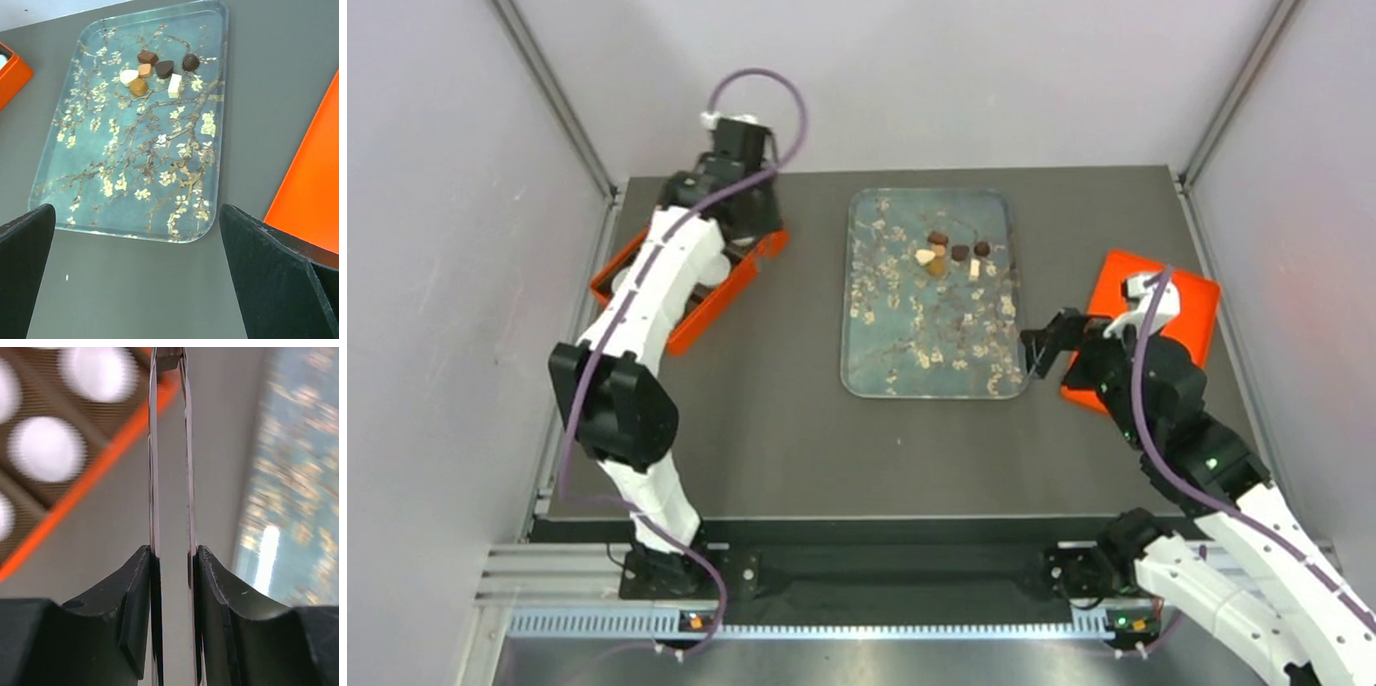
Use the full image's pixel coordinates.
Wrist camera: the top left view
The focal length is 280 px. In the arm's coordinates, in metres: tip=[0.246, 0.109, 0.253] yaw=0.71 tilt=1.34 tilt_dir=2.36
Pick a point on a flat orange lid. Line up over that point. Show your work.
Flat orange lid: pixel (327, 162)
Spot straight below the gripper: (200, 266)
Gap right in the picture: about 0.175 m
Gap up in the picture: about 0.116 m
Picture right, in the arm's axes = (cos(yaw), sin(yaw)) = (cos(0.71), sin(0.71)) = (0.758, 0.652)
Picture up, in the arm's axes = (-sin(yaw), cos(yaw)) = (-0.652, 0.758)
Move = gap right * picture right + gap up * picture up = 0.175 * (0.758, 0.652) + 0.116 * (-0.652, 0.758) = (0.057, 0.202) m
Target = tip + move = (0.246, 0.109) + (0.057, 0.202) = (0.303, 0.311) m
Length of the move = sqrt(0.057^2 + 0.202^2) = 0.210 m
Lined up to begin with (within 0.02 m)? 0.210 >= 0.02, so no
